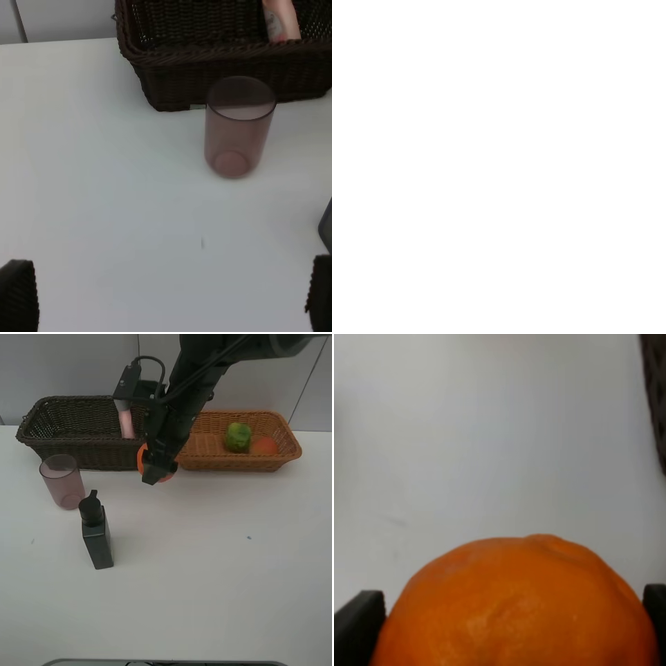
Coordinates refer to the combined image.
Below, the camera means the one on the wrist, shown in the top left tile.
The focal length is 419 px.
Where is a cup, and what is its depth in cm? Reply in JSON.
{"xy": [239, 129], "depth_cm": 40.9}
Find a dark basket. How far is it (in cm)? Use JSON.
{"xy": [178, 83], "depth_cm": 51.0}
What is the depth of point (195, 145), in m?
0.519
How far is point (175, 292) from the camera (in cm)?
39.5
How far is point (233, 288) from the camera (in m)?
0.396
